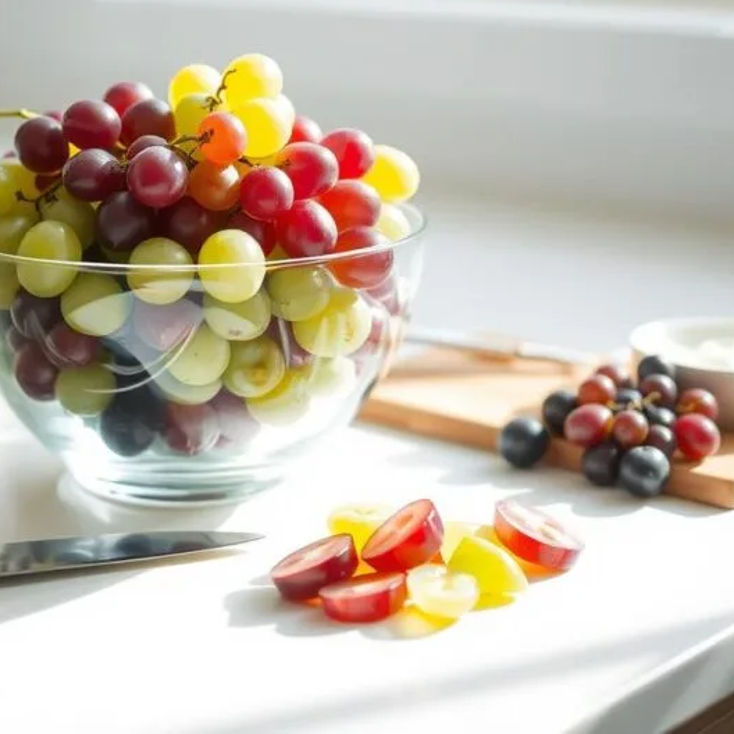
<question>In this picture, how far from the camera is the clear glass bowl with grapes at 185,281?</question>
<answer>37.9 inches</answer>
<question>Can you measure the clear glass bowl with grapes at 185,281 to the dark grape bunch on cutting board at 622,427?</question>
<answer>8.0 inches</answer>
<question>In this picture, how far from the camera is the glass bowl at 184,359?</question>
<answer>38.4 inches</answer>
